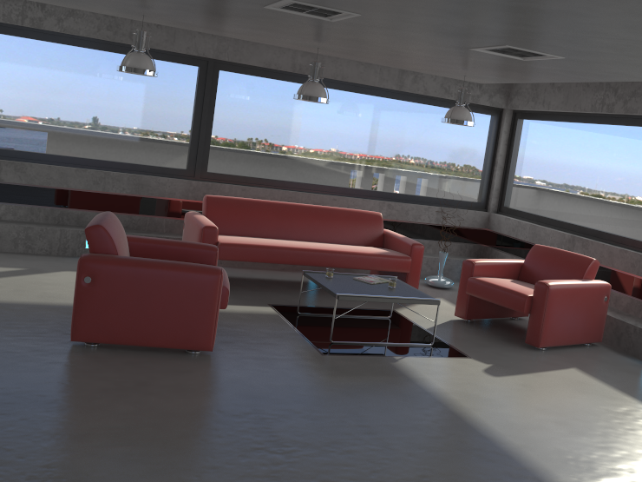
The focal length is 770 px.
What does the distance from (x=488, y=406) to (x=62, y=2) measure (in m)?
5.33

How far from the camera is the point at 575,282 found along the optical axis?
7.47 m

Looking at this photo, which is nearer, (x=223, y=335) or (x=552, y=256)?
(x=223, y=335)

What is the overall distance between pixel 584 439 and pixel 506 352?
6.61ft

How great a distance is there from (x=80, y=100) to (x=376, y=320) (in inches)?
170

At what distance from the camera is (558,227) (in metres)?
9.68

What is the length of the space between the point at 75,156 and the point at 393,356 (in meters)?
4.75

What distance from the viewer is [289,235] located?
9.04 metres

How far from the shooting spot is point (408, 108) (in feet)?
34.1

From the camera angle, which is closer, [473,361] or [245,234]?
[473,361]

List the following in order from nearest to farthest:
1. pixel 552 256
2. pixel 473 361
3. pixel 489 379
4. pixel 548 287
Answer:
pixel 489 379 < pixel 473 361 < pixel 548 287 < pixel 552 256

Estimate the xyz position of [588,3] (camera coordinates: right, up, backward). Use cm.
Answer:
(140, 124, -391)

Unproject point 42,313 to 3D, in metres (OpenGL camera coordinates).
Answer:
(-2.27, -0.59, -6.44)

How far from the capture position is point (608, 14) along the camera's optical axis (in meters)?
4.10

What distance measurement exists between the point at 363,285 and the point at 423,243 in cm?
366

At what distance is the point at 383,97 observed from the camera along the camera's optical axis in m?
10.2

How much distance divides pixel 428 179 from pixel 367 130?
1155mm

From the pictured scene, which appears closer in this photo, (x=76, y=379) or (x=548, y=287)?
(x=76, y=379)

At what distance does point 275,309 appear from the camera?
760 centimetres

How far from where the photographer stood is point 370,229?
371 inches

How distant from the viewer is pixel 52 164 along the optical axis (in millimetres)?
8962

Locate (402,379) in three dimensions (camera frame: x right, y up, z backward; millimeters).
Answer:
(632, -1060, -5932)

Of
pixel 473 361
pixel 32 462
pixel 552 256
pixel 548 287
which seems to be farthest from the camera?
pixel 552 256
